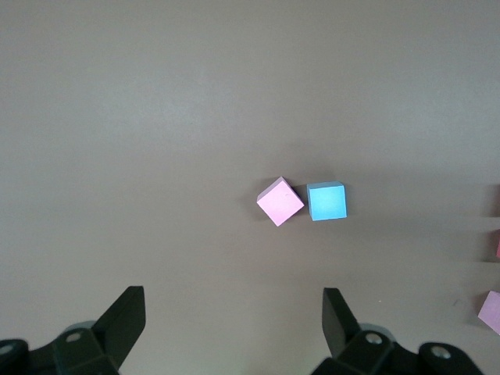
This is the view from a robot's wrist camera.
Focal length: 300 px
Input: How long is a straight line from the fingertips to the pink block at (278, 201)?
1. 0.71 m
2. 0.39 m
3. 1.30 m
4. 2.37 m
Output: 2
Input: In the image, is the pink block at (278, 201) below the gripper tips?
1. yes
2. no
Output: 2
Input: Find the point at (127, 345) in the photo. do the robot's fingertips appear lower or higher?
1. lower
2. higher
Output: 2
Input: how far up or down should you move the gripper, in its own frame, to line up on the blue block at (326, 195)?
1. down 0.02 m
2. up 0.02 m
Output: 2
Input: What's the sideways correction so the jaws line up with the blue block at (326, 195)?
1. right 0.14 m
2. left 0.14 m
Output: 1
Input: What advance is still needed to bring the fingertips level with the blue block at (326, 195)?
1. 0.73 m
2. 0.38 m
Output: 2
